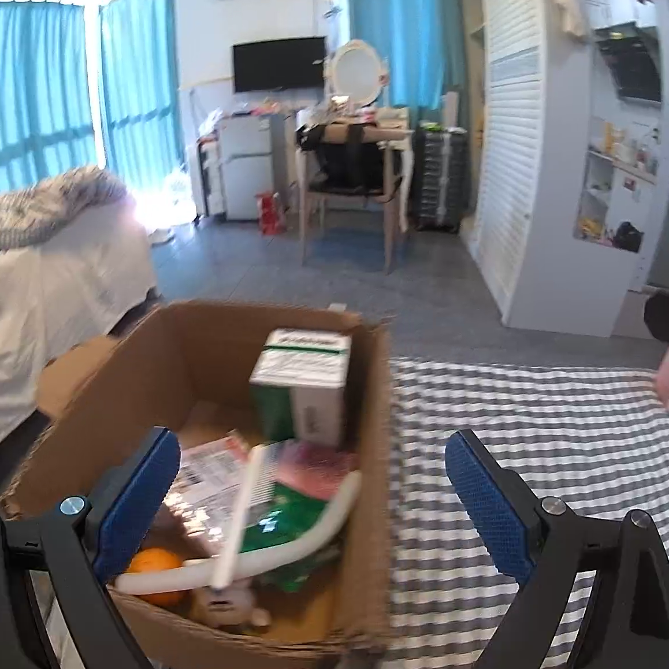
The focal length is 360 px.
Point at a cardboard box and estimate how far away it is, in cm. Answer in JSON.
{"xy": [297, 380], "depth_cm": 29.4}
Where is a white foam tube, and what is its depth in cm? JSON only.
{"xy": [256, 562], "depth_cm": 21.7}
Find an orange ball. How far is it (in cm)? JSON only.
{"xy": [150, 560], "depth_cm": 22.5}
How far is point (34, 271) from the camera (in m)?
0.883
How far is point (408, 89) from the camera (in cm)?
207.7
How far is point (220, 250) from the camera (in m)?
2.155
